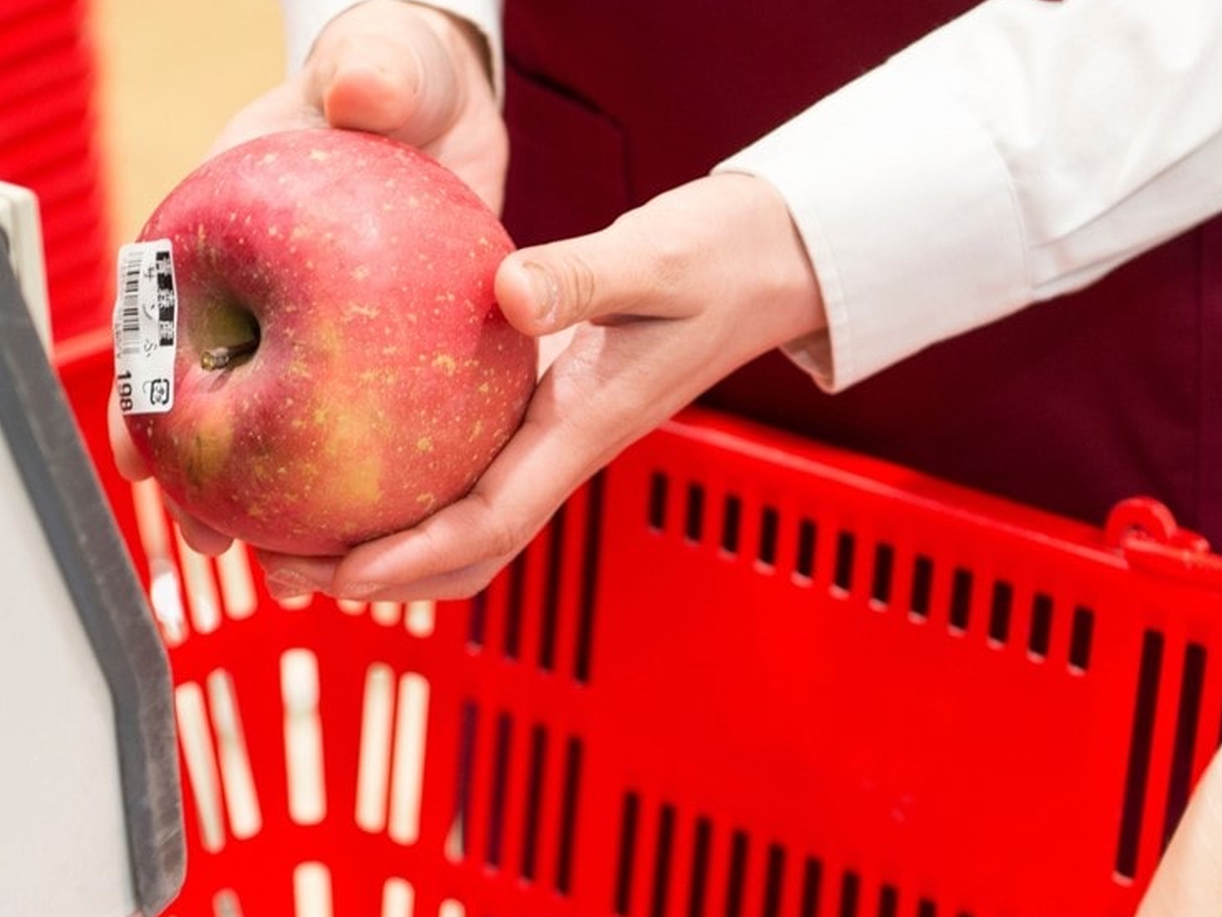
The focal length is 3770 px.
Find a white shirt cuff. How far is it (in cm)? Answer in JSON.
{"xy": [896, 219], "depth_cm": 87.6}
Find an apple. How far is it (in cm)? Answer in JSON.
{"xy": [325, 340], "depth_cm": 81.3}
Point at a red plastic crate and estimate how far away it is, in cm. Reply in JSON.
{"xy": [745, 831], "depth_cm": 101.5}
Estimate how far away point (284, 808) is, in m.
1.048
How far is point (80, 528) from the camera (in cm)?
68.3
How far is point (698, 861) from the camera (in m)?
1.041
